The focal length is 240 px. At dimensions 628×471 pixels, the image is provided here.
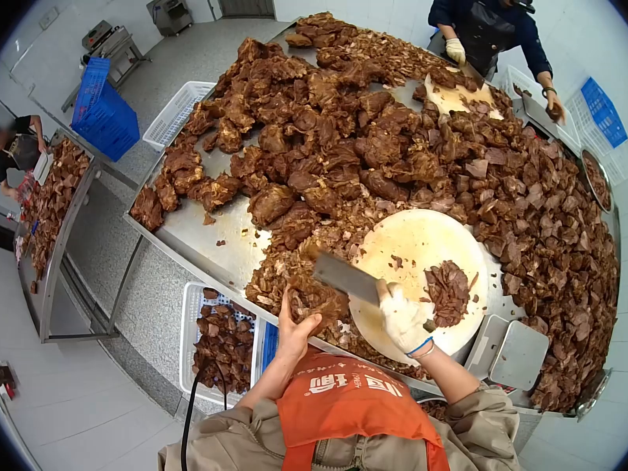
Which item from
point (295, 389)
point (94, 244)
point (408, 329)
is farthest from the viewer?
point (94, 244)

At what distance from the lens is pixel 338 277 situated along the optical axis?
1.427 ft

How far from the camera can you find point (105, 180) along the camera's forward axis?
69.84 inches

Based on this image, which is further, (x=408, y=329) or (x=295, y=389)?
(x=408, y=329)

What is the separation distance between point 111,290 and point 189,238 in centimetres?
163.2

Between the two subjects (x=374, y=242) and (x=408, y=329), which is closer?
(x=408, y=329)

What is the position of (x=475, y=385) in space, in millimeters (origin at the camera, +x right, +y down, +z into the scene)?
(285, 266, 296)

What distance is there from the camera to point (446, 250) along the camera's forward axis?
623mm

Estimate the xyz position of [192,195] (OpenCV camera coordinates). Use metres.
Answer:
(-0.384, -0.127, 0.687)

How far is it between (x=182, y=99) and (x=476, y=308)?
7.324ft

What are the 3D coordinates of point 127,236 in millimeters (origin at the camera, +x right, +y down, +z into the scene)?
(-1626, 3, 1657)

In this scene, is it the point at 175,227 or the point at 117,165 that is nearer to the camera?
the point at 175,227

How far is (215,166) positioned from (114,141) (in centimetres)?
188.9

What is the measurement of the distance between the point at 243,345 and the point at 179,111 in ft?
5.93

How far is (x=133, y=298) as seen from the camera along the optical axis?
150.3cm

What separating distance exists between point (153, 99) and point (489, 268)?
3235 millimetres

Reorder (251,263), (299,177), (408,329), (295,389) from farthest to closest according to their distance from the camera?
1. (251,263)
2. (299,177)
3. (408,329)
4. (295,389)

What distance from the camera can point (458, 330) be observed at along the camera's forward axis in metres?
0.56

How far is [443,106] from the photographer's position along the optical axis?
2.423 feet

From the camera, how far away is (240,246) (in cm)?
67.8

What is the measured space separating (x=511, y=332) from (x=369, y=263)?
1.457 feet

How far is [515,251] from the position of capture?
565 millimetres

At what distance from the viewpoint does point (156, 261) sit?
157.1cm
